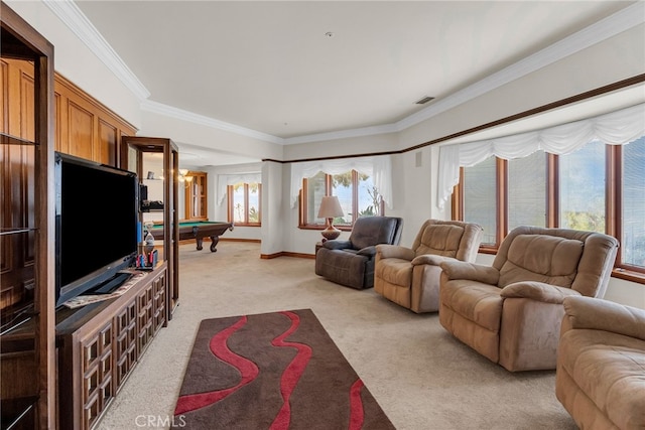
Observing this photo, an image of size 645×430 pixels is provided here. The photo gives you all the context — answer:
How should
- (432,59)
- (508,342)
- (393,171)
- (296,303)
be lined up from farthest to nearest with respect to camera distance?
(393,171) → (296,303) → (432,59) → (508,342)

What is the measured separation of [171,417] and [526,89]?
157 inches

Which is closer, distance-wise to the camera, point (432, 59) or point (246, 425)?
point (246, 425)

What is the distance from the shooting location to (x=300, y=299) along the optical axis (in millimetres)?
3742

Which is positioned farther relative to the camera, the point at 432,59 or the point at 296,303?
the point at 296,303

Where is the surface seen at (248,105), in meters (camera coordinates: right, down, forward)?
(-1.06, -1.58, 4.33)

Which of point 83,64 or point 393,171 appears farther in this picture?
point 393,171

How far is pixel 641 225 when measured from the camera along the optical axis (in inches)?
113

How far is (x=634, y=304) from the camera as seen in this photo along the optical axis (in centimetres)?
273

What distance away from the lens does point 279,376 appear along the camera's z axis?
6.83ft

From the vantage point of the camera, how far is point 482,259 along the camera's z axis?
4.34 meters

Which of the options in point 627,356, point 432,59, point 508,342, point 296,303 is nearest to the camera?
point 627,356

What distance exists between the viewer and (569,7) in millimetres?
2168

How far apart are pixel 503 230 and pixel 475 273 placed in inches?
75.4

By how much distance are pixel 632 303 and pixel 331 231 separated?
3.91 metres

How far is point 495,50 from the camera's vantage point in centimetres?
278

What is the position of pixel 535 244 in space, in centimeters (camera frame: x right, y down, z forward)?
(187, 26, 264)

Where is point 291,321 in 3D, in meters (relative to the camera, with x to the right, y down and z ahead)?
(-0.31, 1.08, 3.04)

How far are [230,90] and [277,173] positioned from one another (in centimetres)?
295

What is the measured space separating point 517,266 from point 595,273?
0.62m

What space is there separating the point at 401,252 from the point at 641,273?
7.36ft

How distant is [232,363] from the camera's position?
2256 millimetres

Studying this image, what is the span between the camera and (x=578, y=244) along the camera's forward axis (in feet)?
7.63
